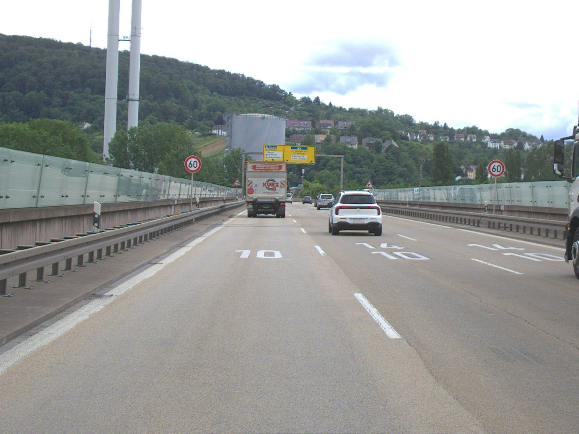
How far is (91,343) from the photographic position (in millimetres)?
12583

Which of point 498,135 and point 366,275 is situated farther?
point 498,135

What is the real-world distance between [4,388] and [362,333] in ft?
17.1

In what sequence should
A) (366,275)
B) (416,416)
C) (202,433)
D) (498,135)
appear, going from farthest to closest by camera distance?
(498,135), (366,275), (416,416), (202,433)

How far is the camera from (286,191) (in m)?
76.4

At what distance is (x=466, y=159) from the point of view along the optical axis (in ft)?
179

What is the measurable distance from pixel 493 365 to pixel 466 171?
144 feet

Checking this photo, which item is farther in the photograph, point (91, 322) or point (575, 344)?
point (91, 322)

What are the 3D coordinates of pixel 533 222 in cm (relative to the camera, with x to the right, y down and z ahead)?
(917, 23, 4659)

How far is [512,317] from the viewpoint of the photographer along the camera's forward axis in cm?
1576

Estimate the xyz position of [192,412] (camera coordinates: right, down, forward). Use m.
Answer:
(-0.68, 1.36, 8.71)

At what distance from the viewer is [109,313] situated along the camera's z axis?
51.4ft

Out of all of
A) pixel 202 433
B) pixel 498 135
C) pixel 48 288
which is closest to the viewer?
pixel 202 433

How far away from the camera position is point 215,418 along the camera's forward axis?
8.45 metres

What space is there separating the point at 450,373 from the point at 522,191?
150ft

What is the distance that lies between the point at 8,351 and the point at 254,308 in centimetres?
533

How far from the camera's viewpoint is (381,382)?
1018 centimetres

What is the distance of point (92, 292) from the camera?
17889mm

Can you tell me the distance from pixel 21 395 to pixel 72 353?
2365 mm

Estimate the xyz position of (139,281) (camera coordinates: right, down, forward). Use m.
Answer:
(-2.62, 1.12, 21.70)

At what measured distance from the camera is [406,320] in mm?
15271

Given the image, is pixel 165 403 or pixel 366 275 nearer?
pixel 165 403

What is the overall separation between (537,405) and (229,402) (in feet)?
7.45
